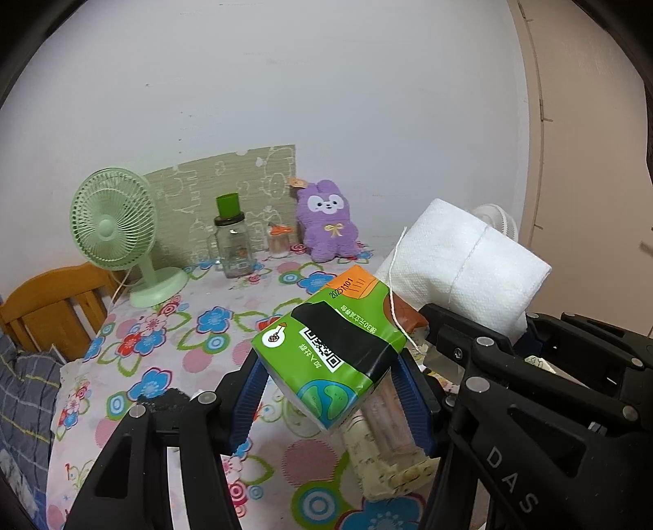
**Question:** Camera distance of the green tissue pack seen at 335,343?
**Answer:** 10.6 centimeters

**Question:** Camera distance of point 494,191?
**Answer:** 85.3 centimeters

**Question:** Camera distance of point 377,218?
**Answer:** 75.9 centimeters

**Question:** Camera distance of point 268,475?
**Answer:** 19.5 centimeters

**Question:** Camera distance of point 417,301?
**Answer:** 11.9 centimeters

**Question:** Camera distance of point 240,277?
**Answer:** 55.8 centimeters

